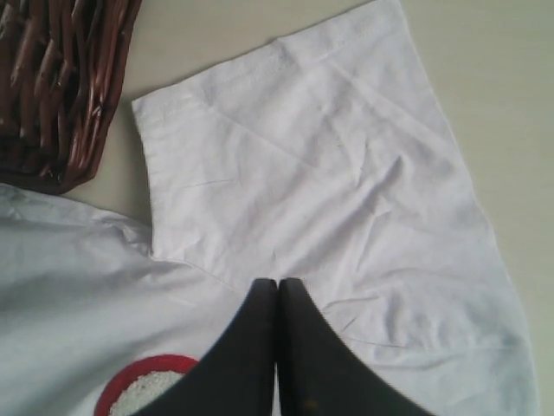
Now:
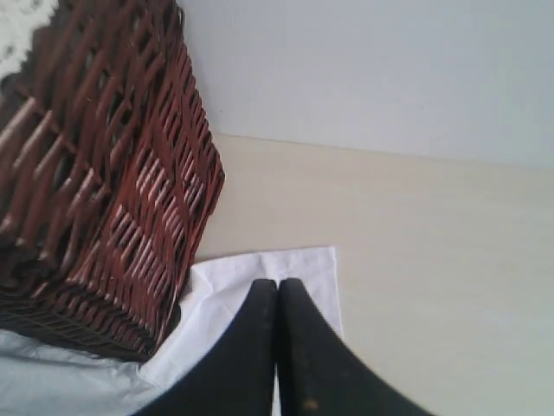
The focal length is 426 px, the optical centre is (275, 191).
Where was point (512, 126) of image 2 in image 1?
out of view
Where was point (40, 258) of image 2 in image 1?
out of view
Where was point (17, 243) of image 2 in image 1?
out of view
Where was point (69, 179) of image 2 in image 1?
out of view
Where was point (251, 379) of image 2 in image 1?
on the gripper
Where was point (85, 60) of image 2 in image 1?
out of view
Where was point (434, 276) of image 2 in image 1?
[512, 68]
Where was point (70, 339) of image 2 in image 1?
out of view
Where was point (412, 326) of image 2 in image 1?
[467, 146]
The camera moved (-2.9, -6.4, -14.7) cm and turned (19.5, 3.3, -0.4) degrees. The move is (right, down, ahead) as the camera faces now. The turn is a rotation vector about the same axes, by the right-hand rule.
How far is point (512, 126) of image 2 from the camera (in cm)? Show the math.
Same point in image 1: out of view, so can't triangulate
Depth by eye ≈ 42.7 cm
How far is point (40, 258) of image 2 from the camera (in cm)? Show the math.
Same point in image 1: out of view, so can't triangulate
Depth by eye ≈ 20.3 cm
